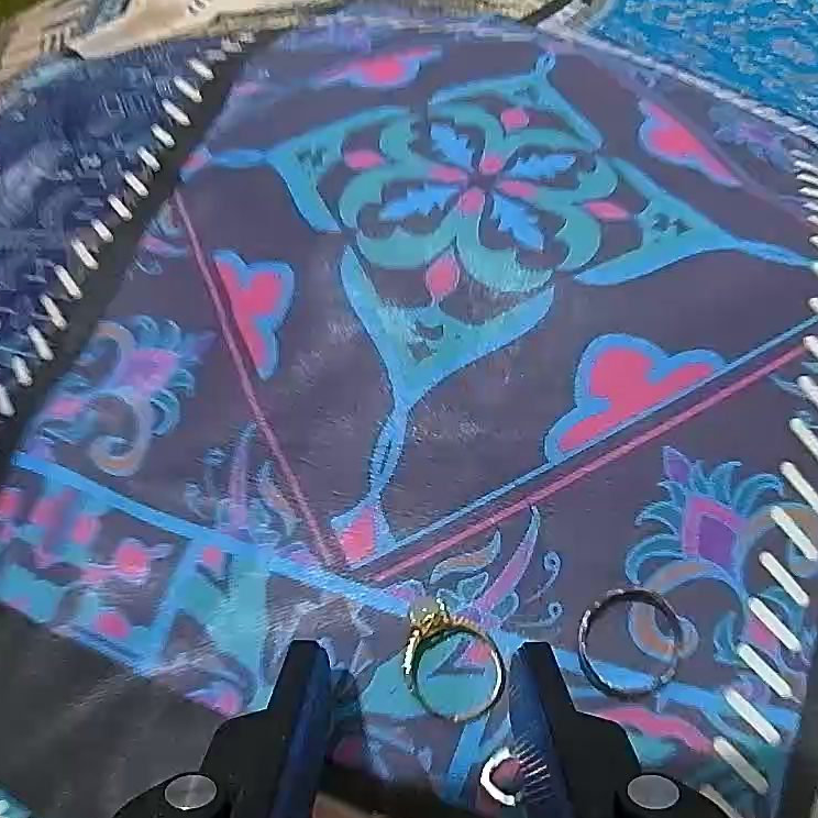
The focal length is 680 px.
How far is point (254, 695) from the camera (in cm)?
13.0
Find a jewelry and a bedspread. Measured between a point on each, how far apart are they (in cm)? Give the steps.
Jewelry: pixel (429, 621), depth ≈ 13.4 cm
Bedspread: pixel (508, 219), depth ≈ 14.7 cm
Gap in the image plane ≈ 9.1 cm
Depth gap = 14.7 - 13.4 = 1.3 cm
Total distance = sqrt(gap in the image plane^2 + depth gap^2) = sqrt(9.1^2 + 1.3^2) = 9.2 cm
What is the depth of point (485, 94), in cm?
16.8
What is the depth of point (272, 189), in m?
0.17
